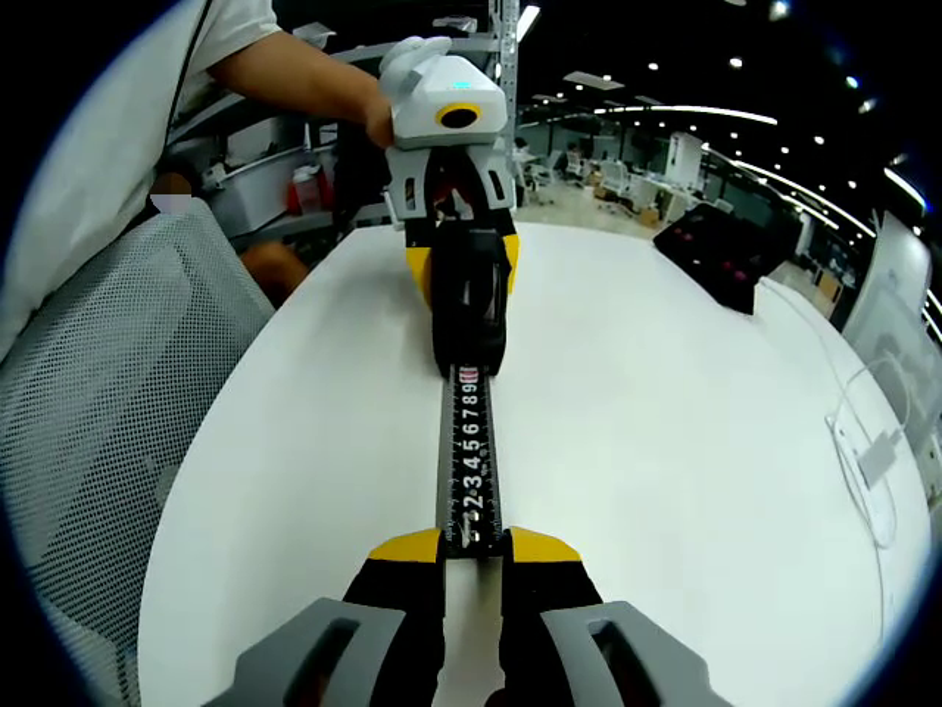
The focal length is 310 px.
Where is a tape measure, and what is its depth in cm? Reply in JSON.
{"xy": [473, 529], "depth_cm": 11.5}
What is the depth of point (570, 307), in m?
0.277
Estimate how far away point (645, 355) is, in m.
0.229
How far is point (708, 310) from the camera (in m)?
0.304
